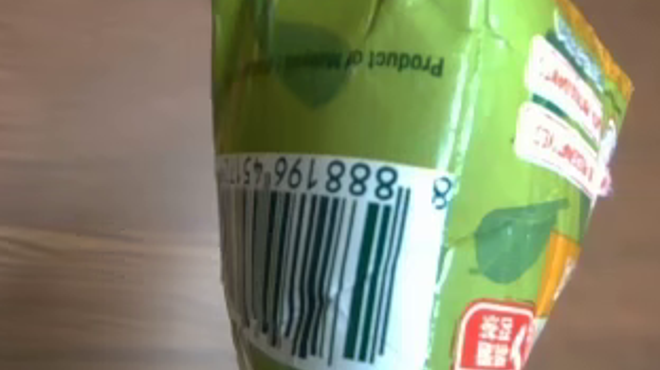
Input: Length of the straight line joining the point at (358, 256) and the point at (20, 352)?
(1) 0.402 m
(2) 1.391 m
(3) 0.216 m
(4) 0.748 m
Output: (1) 0.402 m
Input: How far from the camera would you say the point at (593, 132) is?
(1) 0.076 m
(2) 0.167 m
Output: (1) 0.076 m
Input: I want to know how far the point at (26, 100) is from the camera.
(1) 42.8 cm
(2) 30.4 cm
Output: (1) 42.8 cm
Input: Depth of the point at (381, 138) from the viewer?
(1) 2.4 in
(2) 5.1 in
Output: (1) 2.4 in
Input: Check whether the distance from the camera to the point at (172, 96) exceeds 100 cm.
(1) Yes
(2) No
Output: (2) No
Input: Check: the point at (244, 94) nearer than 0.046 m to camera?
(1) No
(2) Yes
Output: (1) No
